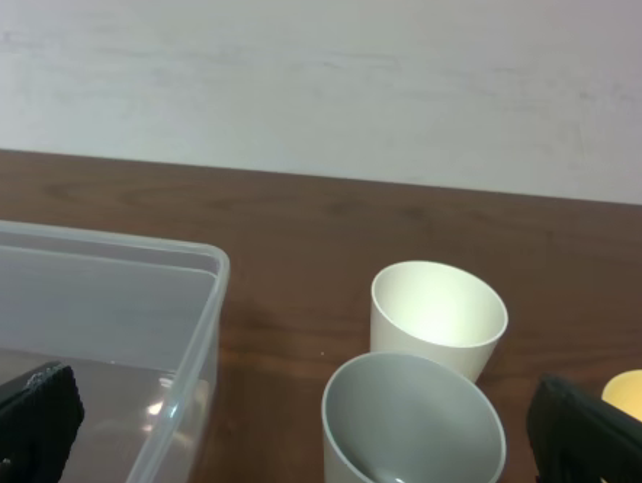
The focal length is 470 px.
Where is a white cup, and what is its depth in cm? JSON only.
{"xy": [437, 309], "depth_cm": 30.3}
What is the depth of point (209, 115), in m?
0.587
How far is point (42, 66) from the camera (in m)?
0.577
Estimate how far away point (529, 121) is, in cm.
55.3
